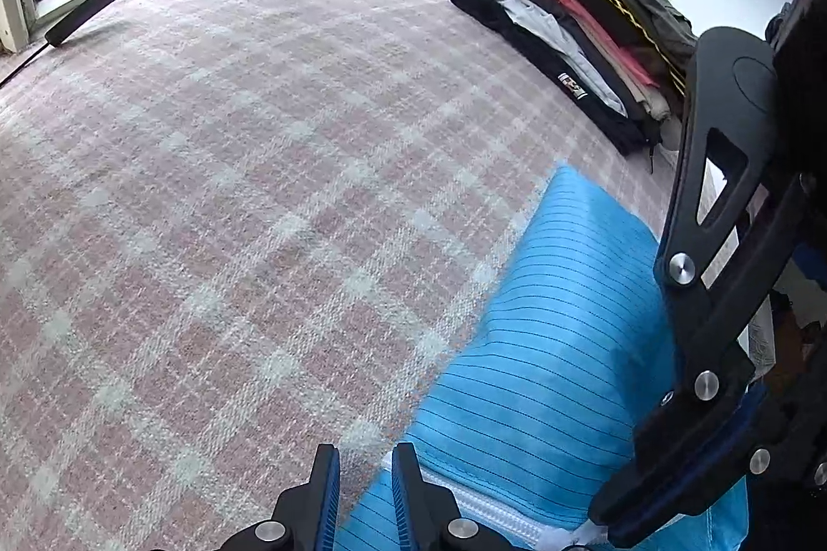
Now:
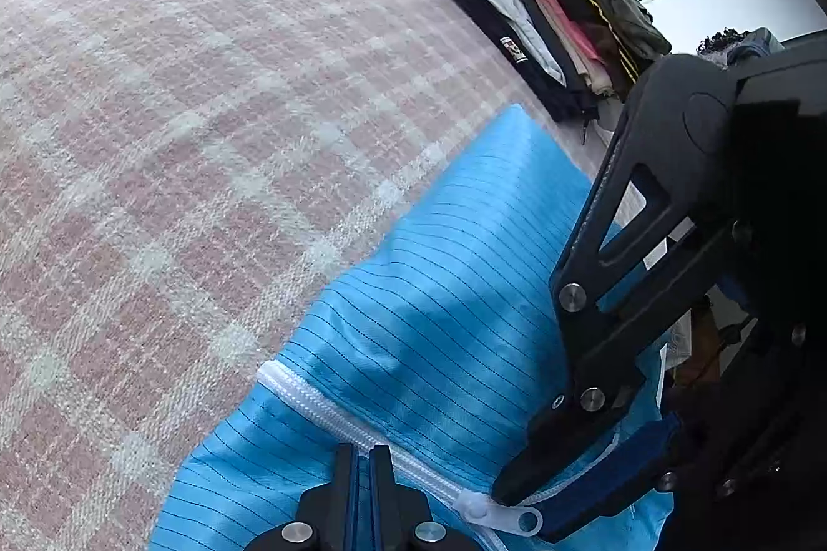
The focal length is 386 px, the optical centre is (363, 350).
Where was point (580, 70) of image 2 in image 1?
[637, 97]
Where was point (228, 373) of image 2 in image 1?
[357, 462]
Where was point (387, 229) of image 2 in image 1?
[485, 310]
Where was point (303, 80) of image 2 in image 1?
[389, 165]
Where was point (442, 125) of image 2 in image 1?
[523, 190]
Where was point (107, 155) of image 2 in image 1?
[219, 264]
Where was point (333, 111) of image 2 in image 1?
[422, 195]
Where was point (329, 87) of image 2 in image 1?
[414, 169]
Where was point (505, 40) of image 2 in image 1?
[562, 77]
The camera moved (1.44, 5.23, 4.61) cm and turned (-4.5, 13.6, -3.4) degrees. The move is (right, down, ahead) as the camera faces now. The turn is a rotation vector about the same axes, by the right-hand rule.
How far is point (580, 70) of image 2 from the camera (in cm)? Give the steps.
Match in image 1: (637, 97)
Lens distortion: too large to triangulate
Estimated depth: about 55.6 cm
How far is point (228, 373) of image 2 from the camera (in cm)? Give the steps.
Match in image 1: (357, 462)
Lens distortion: small
Corrected for the turn = (357, 462) rotated by (4.5, -13.6, 3.4) degrees = (258, 430)
Disparity in y = 430 - 373 = 57 px
Pixels from centre = 430 - 350 = 80 px
Depth = (focal length * move down - pixels from centre * move ahead) / disparity = (386 * 5.23 - 80 * 4.61) / 57 = (2018.78 - 368.8) / 57 = 1649.98 / 57 = 28.9 cm
